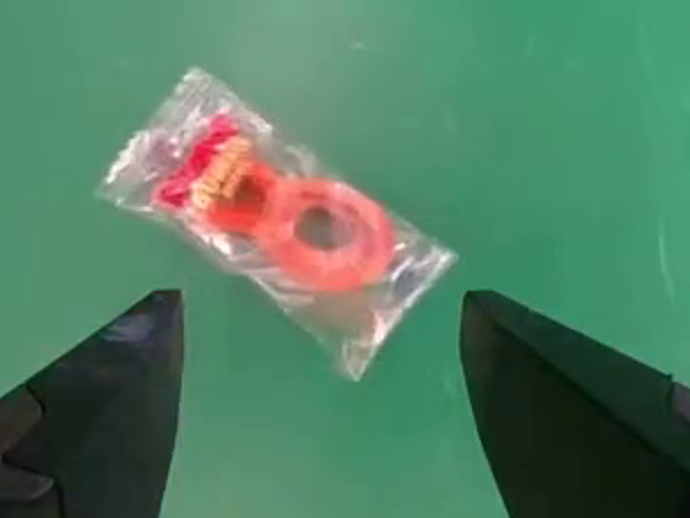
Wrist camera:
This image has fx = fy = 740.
Q: Which is the closer of the two, pixel [121, 450] or the green mat at [638, 5]? Use a full sentence.
A: Between pixel [121, 450] and the green mat at [638, 5], the one that comes first in depth is pixel [121, 450].
Q: How much distance separates the camera from pixel [529, 341]? Use a full sentence.
A: Relative to the camera, pixel [529, 341] sits at a depth of 9.1cm.
Q: What's the z-distance of pixel [194, 226] from the camera? Use a full sentence.
A: In this image, the depth of pixel [194, 226] is roughly 15.8cm.
Q: Pixel [611, 285] — depth? Use a full sentence.
A: The distance between the lens and pixel [611, 285] is 16.8cm.
